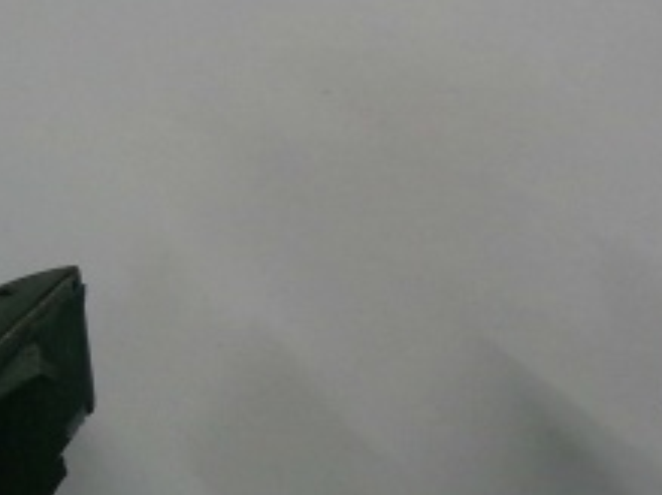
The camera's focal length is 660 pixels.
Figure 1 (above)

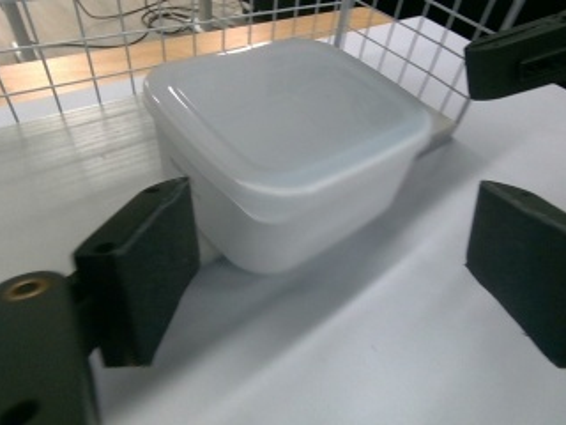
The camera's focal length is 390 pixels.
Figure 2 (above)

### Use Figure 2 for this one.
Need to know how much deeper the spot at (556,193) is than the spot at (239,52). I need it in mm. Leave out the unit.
78

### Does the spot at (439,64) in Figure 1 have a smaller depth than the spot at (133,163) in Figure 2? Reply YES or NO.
YES

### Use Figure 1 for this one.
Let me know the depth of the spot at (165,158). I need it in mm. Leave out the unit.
151

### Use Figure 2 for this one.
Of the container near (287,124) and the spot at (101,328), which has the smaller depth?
spot at (101,328)

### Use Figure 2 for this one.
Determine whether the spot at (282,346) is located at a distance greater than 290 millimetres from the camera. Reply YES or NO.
NO

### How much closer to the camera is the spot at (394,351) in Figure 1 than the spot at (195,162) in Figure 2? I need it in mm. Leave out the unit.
35

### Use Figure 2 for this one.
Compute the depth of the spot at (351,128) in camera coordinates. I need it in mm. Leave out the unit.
181

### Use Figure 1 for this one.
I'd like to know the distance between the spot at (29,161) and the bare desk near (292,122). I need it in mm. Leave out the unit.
61

